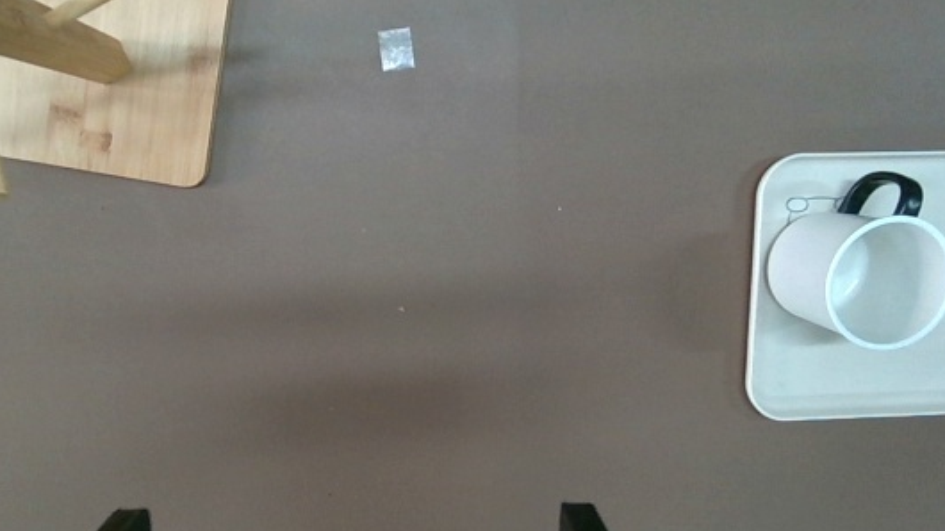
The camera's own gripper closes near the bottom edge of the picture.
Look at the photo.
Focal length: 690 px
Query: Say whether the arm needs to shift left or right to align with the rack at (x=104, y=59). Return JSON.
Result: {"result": "left"}
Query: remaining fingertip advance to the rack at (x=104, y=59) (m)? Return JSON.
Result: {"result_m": 0.306}
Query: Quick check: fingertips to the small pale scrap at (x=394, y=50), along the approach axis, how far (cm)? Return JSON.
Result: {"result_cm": 36.9}
